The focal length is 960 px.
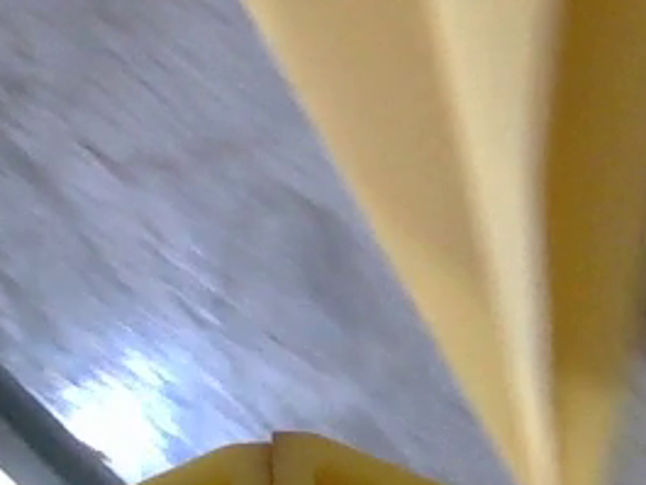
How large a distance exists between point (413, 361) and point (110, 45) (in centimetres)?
7.4

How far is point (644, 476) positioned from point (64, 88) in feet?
0.386

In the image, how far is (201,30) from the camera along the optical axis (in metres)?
0.142

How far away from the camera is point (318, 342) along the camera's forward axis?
147mm

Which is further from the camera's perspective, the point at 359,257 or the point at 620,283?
the point at 359,257

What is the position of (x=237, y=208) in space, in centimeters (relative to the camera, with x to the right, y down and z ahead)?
(-1.4, -0.6, 15.0)

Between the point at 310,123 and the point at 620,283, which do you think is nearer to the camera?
the point at 620,283

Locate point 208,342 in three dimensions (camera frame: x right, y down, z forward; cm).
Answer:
(-2.0, 1.7, 16.7)

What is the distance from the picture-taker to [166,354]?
7.02 inches

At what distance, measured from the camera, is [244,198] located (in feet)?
0.484

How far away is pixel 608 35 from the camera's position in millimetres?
97

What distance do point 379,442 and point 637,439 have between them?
42mm

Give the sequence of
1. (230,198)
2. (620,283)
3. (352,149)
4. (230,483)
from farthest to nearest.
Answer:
(230,198) > (352,149) > (620,283) > (230,483)

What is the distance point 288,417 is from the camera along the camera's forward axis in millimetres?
158

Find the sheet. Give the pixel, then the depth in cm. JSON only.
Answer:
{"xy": [527, 154], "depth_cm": 10.7}

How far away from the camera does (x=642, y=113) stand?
9.8 cm

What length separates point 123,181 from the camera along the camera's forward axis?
17.0cm

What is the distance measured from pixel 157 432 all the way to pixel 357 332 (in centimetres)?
6.7
